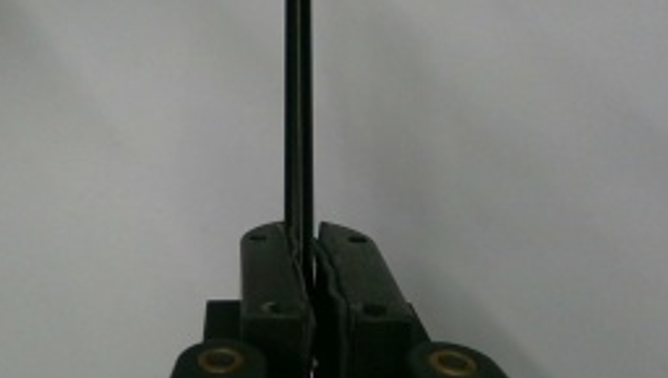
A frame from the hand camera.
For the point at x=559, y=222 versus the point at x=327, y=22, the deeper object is the point at x=327, y=22.
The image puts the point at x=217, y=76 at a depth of 0.18 meters.
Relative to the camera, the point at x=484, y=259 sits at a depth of 0.15 meters.
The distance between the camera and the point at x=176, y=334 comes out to 0.15 meters.
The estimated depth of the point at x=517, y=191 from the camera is 0.16 meters.
